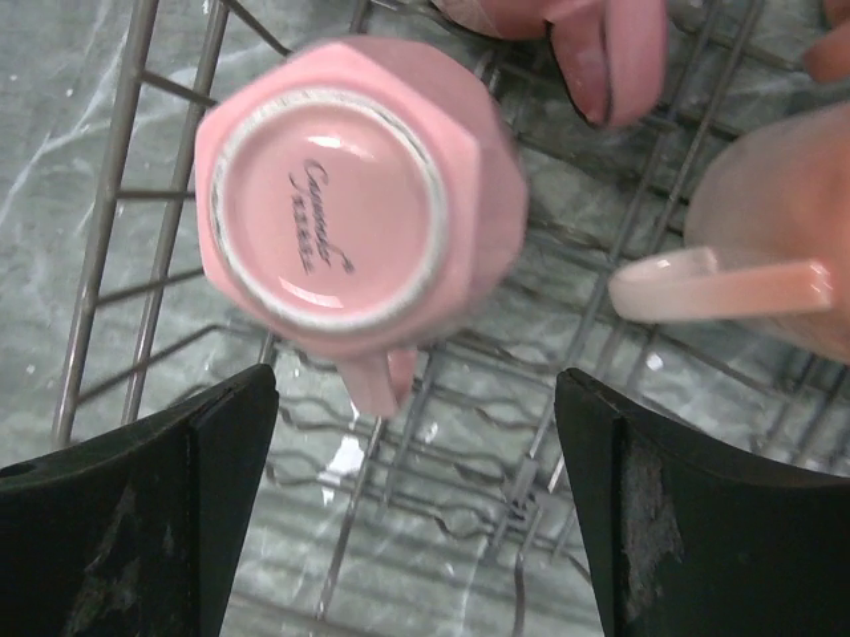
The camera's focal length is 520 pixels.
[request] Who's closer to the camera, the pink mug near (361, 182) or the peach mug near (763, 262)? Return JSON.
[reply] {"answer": "pink mug"}
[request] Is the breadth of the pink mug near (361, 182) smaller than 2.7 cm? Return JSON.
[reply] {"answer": false}
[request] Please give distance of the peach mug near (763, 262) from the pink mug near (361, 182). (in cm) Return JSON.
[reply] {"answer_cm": 13.0}
